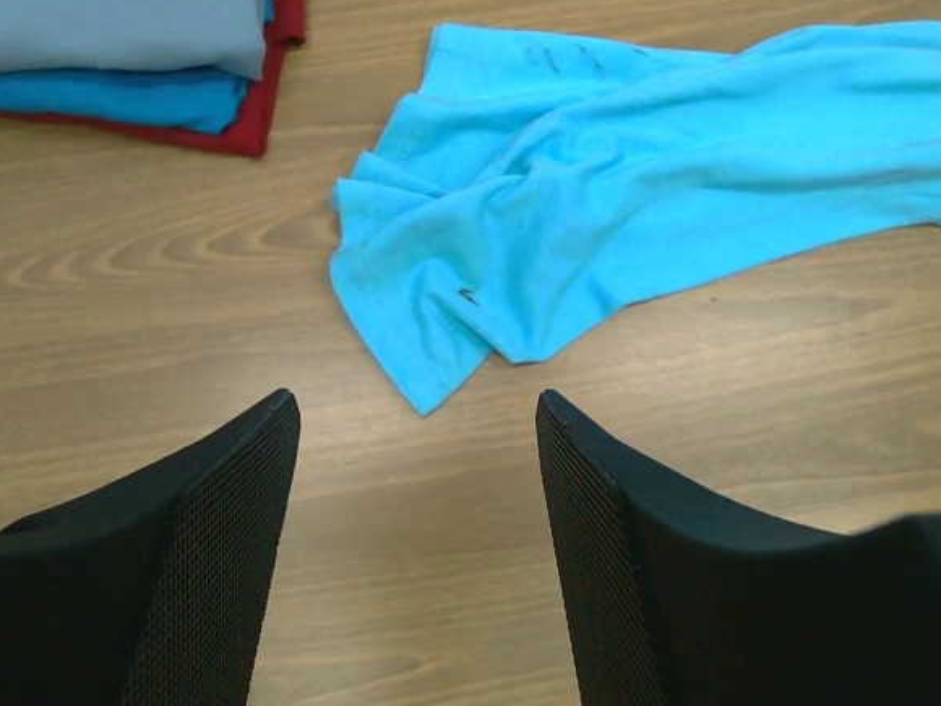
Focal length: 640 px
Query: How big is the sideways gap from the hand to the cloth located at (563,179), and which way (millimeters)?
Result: Best guess: 64mm right.
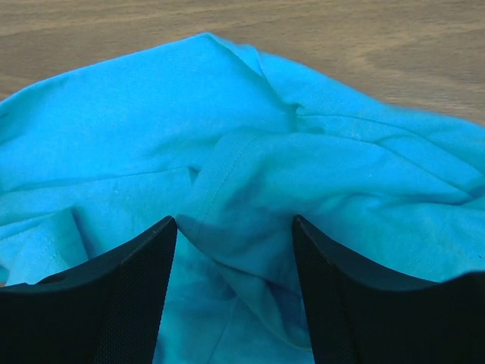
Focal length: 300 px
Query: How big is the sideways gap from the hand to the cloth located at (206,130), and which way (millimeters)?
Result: Best guess: 15mm left.
